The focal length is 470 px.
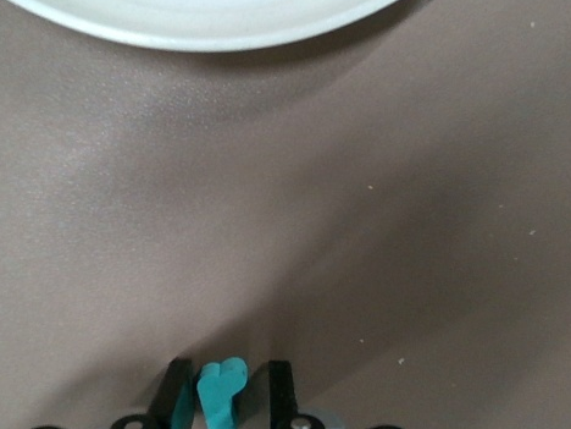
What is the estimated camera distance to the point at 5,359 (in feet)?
0.49

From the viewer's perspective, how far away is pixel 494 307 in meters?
0.17

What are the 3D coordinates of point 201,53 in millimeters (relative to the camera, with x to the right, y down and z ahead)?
(-26, -50, 146)

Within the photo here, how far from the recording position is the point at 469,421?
170 millimetres

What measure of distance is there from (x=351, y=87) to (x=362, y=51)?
0.038 ft

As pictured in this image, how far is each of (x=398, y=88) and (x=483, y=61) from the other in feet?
0.10

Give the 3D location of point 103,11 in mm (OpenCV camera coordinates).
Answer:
(-49, -54, 122)

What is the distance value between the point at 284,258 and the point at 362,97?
0.06 meters

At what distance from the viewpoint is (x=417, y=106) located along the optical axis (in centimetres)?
15.4

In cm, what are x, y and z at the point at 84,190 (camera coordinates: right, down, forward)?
(-6.3, -0.8, 14.5)

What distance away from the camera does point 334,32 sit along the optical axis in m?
0.15

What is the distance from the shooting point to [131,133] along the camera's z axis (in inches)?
5.71

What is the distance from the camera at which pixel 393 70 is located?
151 millimetres

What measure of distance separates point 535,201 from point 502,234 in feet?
0.05

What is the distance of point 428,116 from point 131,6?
0.10m

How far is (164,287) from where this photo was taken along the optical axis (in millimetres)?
152

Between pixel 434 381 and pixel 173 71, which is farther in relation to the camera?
pixel 434 381

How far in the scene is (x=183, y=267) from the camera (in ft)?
0.50

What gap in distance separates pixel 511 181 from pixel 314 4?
87 millimetres
